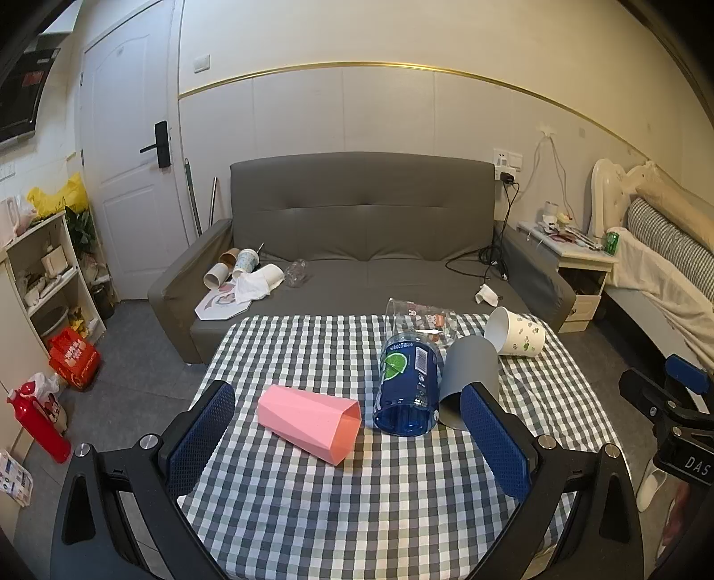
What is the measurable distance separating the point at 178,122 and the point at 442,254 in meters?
1.428

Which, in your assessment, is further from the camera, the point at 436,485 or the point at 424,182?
the point at 424,182

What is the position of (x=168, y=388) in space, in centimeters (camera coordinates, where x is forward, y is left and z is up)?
(95.5, 76.7, -35.5)

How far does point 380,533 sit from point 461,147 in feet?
4.375

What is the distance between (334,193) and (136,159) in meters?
1.157

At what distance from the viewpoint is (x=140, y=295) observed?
1.496 meters

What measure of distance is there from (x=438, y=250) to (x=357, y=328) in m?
0.823

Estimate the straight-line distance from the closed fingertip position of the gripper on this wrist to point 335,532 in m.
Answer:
0.181

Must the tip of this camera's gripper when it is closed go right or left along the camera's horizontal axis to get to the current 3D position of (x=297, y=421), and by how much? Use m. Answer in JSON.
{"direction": "left", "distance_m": 0.047}

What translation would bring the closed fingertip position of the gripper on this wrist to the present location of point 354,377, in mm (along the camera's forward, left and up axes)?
(226, -9, -60)

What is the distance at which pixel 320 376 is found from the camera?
0.358 m

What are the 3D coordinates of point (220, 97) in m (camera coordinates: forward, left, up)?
(0.891, 0.584, 0.955)

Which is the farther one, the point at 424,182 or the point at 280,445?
the point at 424,182

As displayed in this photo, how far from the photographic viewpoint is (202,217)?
1209 millimetres

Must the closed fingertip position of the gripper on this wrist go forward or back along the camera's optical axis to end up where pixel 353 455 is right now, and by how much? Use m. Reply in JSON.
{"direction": "forward", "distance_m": 0.129}

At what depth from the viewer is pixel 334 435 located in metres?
0.224

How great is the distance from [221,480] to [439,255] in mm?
1122

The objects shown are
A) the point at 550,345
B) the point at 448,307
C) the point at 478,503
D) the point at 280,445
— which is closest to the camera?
the point at 478,503

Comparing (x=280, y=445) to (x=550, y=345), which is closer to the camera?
(x=280, y=445)

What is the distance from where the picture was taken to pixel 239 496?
213 millimetres

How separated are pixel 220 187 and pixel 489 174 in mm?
1241

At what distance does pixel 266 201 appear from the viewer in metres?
1.073

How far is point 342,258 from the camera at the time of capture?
3.766ft

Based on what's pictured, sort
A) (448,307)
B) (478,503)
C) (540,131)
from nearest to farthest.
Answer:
(478,503)
(448,307)
(540,131)

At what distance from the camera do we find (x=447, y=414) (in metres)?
0.291

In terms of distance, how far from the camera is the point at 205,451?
7.7cm

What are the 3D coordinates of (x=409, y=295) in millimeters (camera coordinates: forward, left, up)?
(909, -208, 36)
